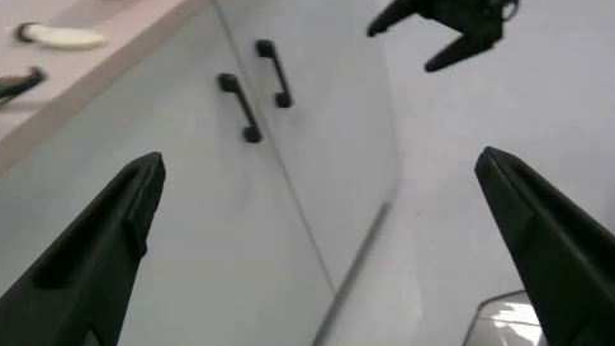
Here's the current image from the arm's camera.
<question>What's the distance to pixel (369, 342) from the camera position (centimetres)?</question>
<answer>92.1cm</answer>
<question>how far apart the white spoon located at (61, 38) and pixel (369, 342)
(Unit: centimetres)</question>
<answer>82.5cm</answer>
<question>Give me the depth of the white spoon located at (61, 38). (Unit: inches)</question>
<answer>16.2in</answer>
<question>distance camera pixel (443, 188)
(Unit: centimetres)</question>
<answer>118.5cm</answer>
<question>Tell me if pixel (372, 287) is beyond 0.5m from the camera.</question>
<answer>yep</answer>
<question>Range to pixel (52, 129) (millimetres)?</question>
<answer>331mm</answer>
